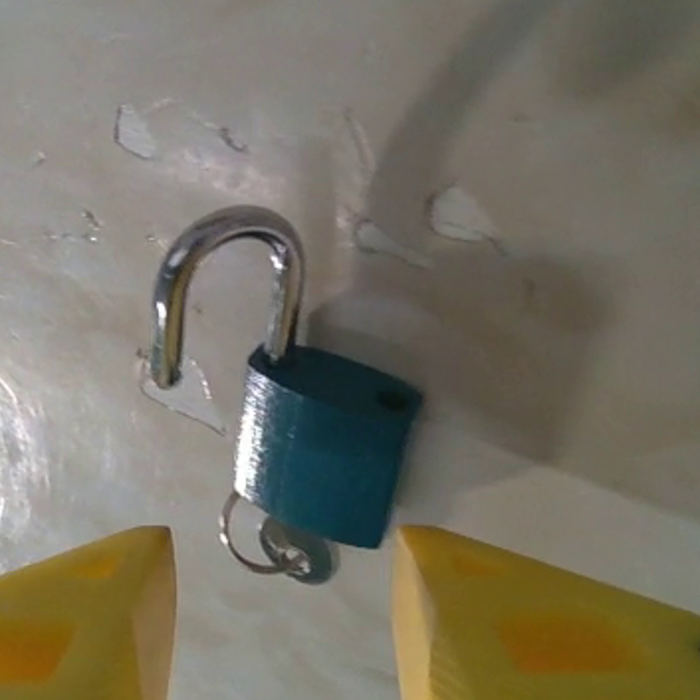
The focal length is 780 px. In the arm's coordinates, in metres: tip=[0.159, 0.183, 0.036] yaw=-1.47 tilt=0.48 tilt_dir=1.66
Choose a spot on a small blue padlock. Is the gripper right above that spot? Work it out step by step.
Small blue padlock: at (328, 466)
Going straight down, the gripper lands at: (340, 477)
Offset right in the picture ≈ -0.002 m
Offset up in the picture ≈ 0.001 m
Picture right, in the arm's axes = (cos(yaw), sin(yaw)) = (cos(-1.47), sin(-1.47)) = (0.101, -0.995)
Picture up, in the arm's axes = (-sin(yaw), cos(yaw)) = (0.995, 0.101)
Move = offset right · picture right + offset up · picture up = -0.002 · (0.101, -0.995) + 0.001 · (0.995, 0.101) = (0.001, 0.002) m
New position = tip + move = (0.159, 0.183) + (0.001, 0.002) = (0.160, 0.185) m
Length of the move = √(0.001² + 0.002²) = 0.002 m
Lined up (within 0.02 m)? 0.002 < 0.02, so yes
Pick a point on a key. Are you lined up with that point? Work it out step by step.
Key: at (298, 548)
Going straight down, the gripper lands at: (340, 477)
Offset right in the picture ≈ -0.011 m
Offset up in the picture ≈ -0.026 m
Picture right, in the arm's axes = (cos(yaw), sin(yaw)) = (cos(-1.47), sin(-1.47)) = (0.101, -0.995)
Picture up, in the arm's axes = (-sin(yaw), cos(yaw)) = (0.995, 0.101)
Move = offset right · picture right + offset up · picture up = -0.011 · (0.101, -0.995) + (-0.026) · (0.995, 0.101) = (-0.027, 0.008) m
New position = tip + move = (0.159, 0.183) + (-0.027, 0.008) = (0.132, 0.191) m
Length of the move = √((-0.027)² + 0.008²) = 0.028 m
Lined up (within 0.02 m)? 0.028 ≥ 0.02, so no
